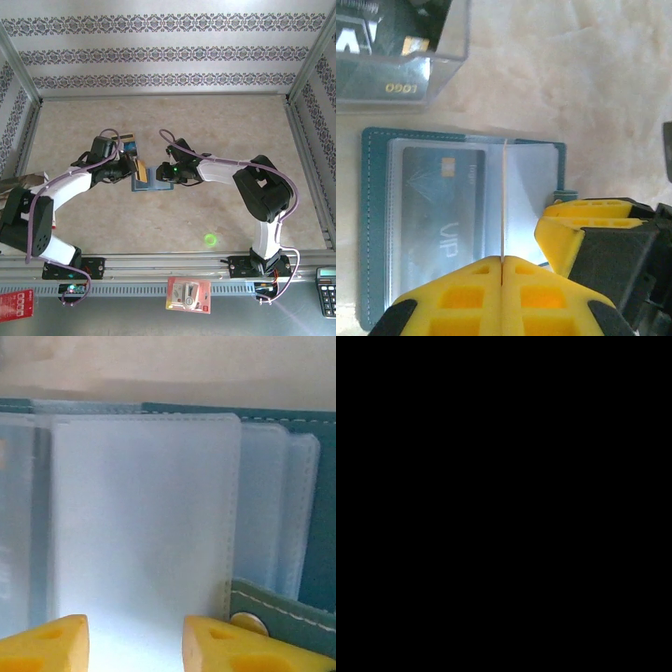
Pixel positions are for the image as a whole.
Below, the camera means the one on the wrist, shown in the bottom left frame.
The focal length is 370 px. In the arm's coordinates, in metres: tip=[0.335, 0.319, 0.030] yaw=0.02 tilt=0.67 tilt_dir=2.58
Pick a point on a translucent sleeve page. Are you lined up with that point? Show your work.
Translucent sleeve page: at (144, 519)
Spot straight below the gripper: (153, 621)
Gap right in the image: about -0.001 m
Gap up in the image: about 0.028 m
Image right, in the arm's axes = (cos(yaw), sin(yaw)) = (cos(0.02), sin(0.02)) = (1.000, 0.020)
Image up, in the arm's axes = (-sin(yaw), cos(yaw)) = (-0.020, 1.000)
Move = gap right * image right + gap up * image up = -0.001 * (1.000, 0.020) + 0.028 * (-0.020, 1.000) = (-0.002, 0.028) m
Target = tip + move = (0.335, 0.319) + (-0.002, 0.028) = (0.333, 0.347) m
Length of the move = sqrt((-0.002)^2 + 0.028^2) = 0.028 m
Lined up (within 0.02 m)? 0.028 >= 0.02, so no
